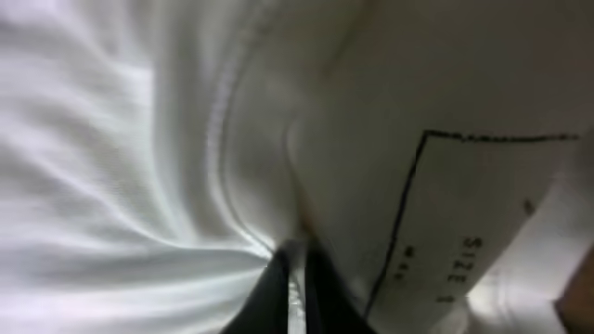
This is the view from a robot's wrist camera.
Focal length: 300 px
range to the point at (62, 208) = 4.2 in
range to the point at (282, 188) = 3.8 in
range to the point at (537, 34) = 2.7 in
